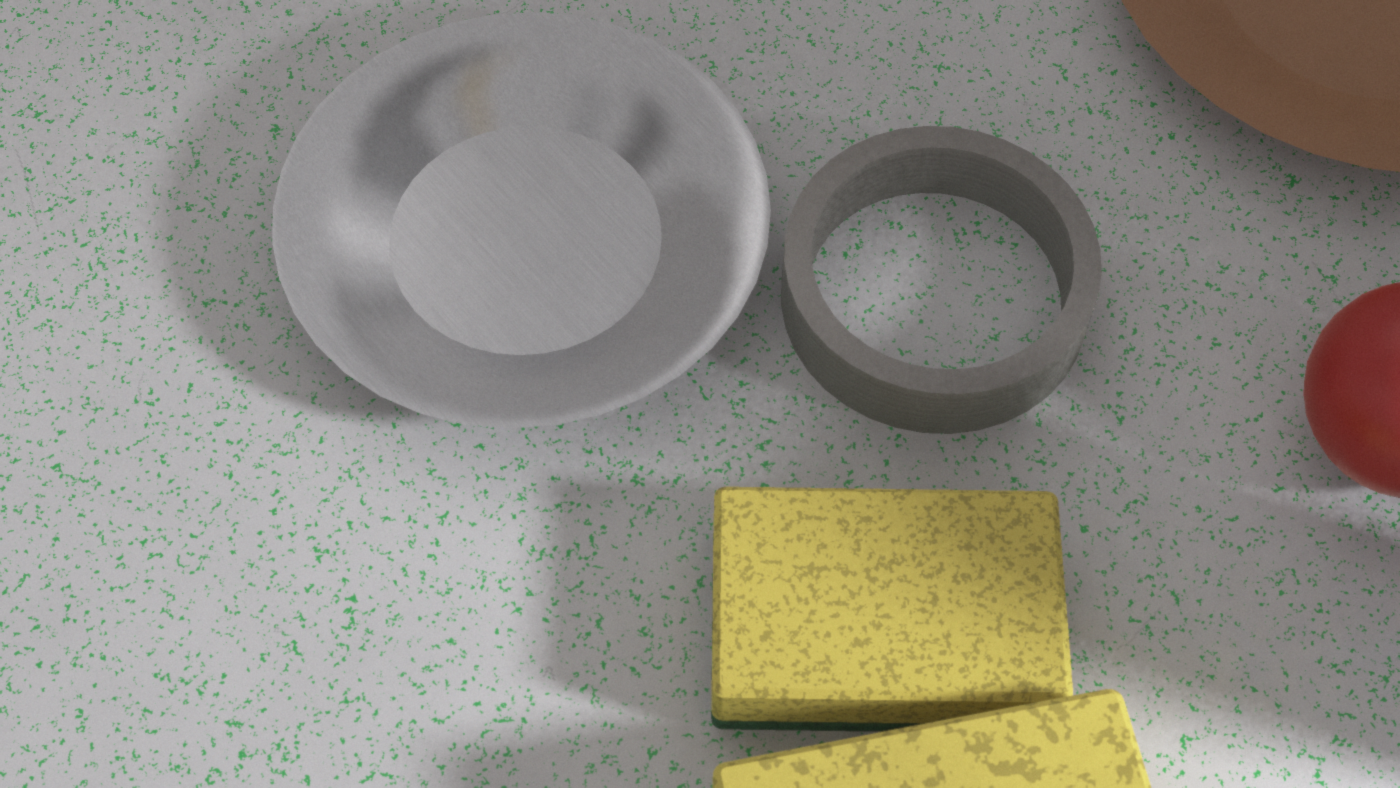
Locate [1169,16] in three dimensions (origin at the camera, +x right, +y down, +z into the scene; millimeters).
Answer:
(148, -119, 655)

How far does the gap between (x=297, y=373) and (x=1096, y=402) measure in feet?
0.766

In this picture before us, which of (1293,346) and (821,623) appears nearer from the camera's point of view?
(821,623)

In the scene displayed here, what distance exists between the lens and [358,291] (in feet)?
2.004

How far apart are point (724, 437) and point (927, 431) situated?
59mm

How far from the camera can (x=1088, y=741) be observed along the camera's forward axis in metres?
0.514

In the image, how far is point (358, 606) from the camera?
22.61 inches

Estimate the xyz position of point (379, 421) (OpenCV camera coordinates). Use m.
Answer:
(-0.093, 0.008, 0.602)

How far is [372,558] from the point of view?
0.581 meters

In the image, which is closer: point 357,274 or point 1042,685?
point 1042,685

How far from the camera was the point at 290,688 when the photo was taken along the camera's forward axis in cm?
56.3

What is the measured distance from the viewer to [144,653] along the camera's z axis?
1.861 feet

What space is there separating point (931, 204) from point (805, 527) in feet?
0.434

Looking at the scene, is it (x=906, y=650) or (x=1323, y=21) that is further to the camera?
(x=1323, y=21)

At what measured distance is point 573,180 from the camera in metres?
0.638

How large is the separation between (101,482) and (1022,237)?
281mm

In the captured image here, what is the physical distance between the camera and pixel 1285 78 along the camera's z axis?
65.5cm
